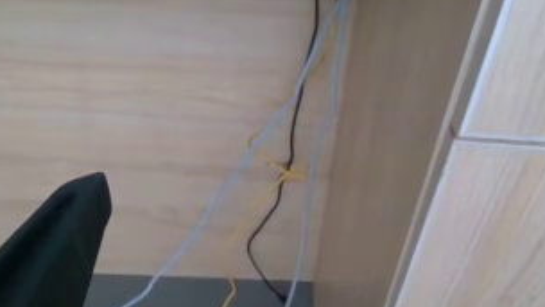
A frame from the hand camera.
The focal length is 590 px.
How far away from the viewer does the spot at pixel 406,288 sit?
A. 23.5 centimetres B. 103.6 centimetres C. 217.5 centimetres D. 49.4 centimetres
D
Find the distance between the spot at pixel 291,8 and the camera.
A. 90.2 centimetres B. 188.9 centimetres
A
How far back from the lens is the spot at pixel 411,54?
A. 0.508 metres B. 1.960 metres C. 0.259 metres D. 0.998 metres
A
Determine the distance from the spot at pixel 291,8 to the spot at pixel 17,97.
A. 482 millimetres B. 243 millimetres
A
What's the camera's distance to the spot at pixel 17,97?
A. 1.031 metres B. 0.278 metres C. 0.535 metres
A
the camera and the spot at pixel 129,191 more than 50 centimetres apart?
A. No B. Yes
B
